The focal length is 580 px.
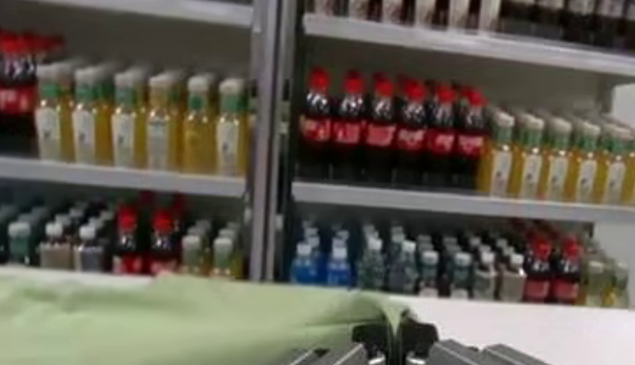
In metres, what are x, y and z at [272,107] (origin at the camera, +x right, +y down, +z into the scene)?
(-0.083, -0.146, 1.199)

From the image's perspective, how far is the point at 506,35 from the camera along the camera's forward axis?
127.3 centimetres

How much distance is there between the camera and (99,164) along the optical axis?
1319 mm

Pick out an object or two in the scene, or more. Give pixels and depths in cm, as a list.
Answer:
- bottle shelf (421, 107): 129.1 cm

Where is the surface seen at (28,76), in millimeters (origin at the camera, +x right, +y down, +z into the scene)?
(-578, -211, 1303)

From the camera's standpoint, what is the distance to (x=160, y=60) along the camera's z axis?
155.8 cm

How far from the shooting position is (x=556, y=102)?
1572 mm

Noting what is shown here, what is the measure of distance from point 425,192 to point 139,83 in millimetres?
654

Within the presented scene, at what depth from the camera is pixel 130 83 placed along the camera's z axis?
1.305 m

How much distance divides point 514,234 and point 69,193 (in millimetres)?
1142

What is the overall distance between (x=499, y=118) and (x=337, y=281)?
52.5 centimetres

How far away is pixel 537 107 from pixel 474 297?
23.64 inches

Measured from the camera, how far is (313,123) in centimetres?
128.9

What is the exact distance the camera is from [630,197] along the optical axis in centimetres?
127.4

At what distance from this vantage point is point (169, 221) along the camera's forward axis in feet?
4.424
